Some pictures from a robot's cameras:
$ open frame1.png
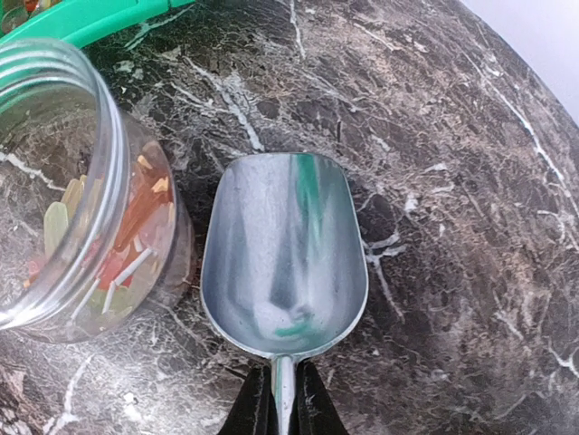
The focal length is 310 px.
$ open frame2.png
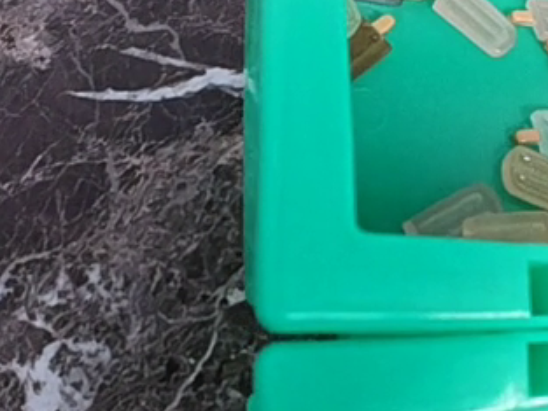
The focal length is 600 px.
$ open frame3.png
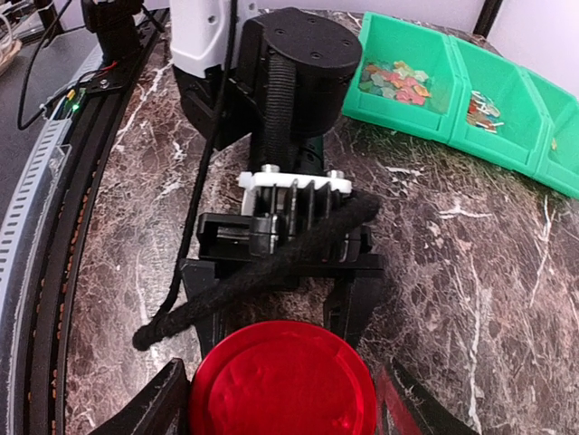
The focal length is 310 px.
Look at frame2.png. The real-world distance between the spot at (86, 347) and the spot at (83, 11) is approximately 0.11 meters.
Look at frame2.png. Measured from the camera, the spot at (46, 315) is 0.17 meters away.
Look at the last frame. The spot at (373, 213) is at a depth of 0.09 meters.
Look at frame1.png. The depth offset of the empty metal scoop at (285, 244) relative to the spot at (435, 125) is -0.10 meters.
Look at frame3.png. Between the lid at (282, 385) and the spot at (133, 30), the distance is 0.49 meters.
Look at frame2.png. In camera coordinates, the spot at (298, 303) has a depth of 0.06 meters.
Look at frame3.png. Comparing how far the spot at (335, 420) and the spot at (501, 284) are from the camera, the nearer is the spot at (335, 420).
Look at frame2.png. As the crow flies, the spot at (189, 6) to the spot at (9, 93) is 0.07 meters.
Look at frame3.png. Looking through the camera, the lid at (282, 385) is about 0.09 meters away.
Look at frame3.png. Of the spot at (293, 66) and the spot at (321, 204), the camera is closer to the spot at (321, 204).
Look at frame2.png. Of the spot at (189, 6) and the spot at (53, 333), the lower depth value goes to the spot at (53, 333).
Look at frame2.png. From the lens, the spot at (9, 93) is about 0.19 meters away.
